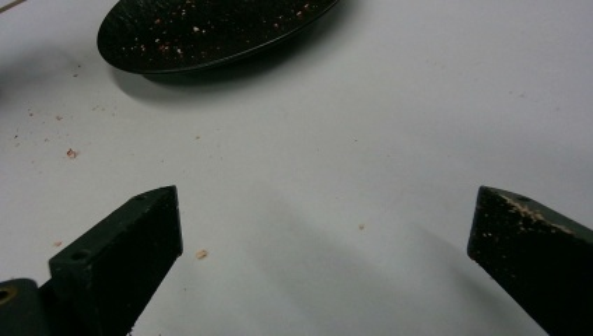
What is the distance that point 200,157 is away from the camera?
6.52 inches

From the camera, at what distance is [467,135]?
139 mm

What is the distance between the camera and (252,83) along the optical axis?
0.641 ft

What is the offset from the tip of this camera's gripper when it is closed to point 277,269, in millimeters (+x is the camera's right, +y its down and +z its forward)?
(-16, 34, 8)

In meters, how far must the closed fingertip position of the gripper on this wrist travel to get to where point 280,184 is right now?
0.036

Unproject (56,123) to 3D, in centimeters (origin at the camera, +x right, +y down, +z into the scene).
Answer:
(-17.0, -3.1, 21.4)

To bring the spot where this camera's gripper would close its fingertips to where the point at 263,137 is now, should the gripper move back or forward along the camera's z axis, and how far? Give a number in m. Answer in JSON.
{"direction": "forward", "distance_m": 0.052}

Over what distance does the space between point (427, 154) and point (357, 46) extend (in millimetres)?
94

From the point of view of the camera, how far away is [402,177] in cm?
13.3

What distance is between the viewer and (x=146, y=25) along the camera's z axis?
0.249 m

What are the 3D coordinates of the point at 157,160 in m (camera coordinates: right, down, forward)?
(-0.078, -0.004, 0.171)

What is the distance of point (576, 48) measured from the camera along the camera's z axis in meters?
0.156

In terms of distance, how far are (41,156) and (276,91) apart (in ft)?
0.519

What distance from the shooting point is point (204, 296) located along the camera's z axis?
120mm

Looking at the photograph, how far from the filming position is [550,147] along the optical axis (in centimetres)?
12.7

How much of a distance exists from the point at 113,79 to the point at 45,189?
100 mm

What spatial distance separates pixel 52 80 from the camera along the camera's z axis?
25.4 cm

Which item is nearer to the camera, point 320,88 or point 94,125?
point 320,88

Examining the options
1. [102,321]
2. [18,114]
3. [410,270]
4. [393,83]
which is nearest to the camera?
[102,321]

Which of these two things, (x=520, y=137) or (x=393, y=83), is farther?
(x=393, y=83)

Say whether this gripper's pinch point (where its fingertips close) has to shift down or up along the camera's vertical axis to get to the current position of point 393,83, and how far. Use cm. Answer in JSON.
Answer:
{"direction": "up", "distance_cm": 5.4}

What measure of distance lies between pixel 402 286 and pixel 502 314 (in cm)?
3.1

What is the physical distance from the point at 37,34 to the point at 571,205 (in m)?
0.459

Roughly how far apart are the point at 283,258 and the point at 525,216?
8.3 centimetres

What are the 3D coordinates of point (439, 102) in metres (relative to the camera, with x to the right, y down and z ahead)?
(0.073, -0.033, 0.154)

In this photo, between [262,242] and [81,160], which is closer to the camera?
[262,242]

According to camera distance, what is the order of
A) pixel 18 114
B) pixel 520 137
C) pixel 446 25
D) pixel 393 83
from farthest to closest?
pixel 18 114
pixel 446 25
pixel 393 83
pixel 520 137
